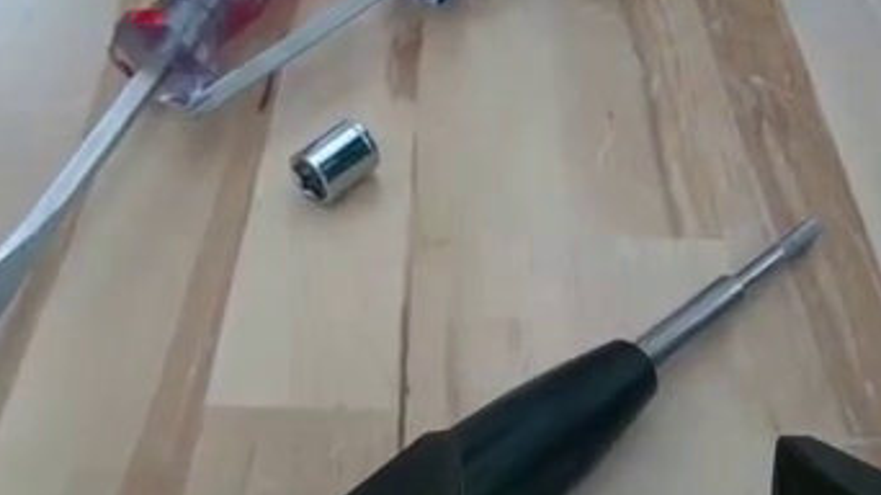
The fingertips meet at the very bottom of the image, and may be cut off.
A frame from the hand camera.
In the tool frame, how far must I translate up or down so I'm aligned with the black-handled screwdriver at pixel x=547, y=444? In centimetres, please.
down: 2.7
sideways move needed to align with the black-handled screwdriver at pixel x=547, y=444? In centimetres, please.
left: 1.0
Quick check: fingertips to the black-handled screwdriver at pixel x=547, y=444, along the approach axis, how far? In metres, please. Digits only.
0.057
